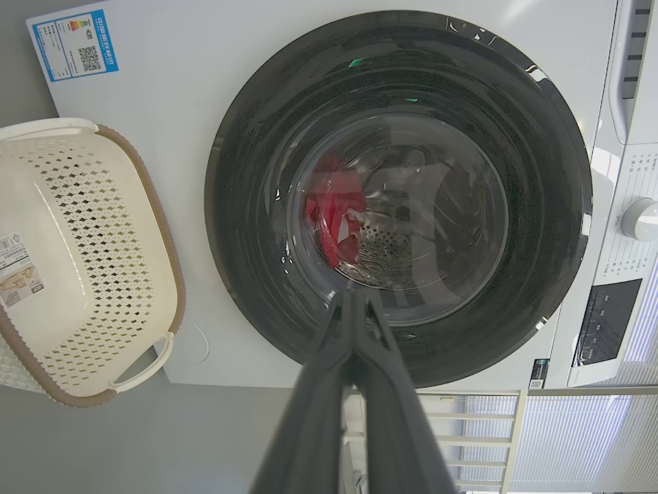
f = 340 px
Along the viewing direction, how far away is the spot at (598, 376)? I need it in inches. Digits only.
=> 18.3
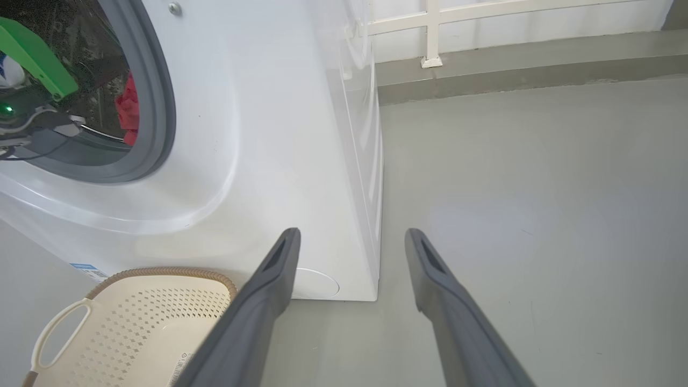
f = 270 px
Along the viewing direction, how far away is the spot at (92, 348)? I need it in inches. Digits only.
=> 14.9
